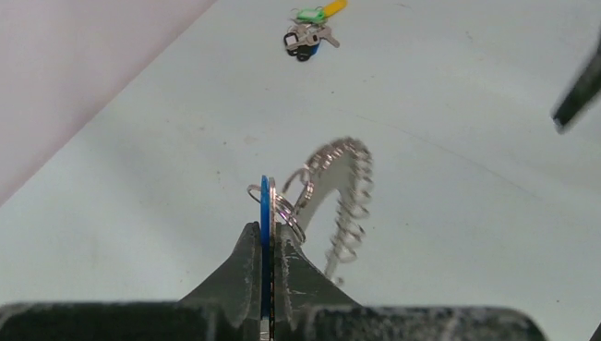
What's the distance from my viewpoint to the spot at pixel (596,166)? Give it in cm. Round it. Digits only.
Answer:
44
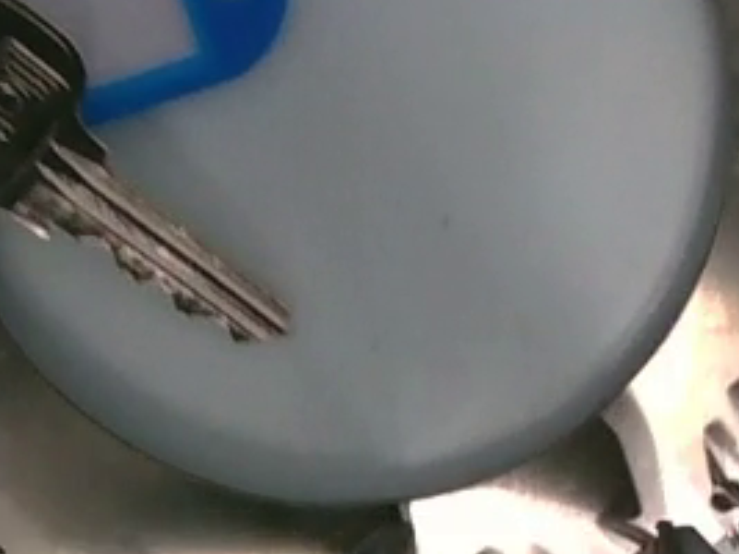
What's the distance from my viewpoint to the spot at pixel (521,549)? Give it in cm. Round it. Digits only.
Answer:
15
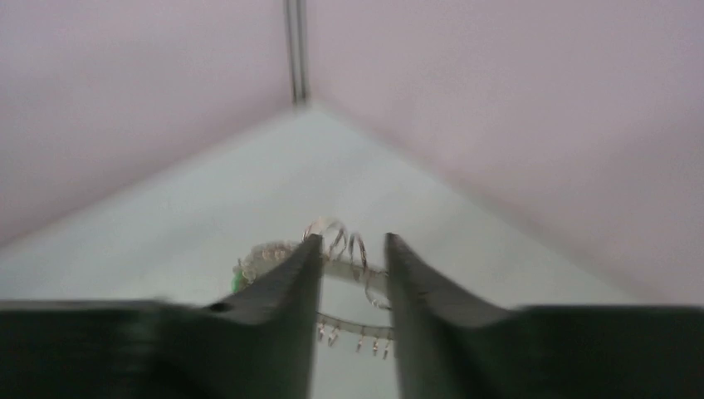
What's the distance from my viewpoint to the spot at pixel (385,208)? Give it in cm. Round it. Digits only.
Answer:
58
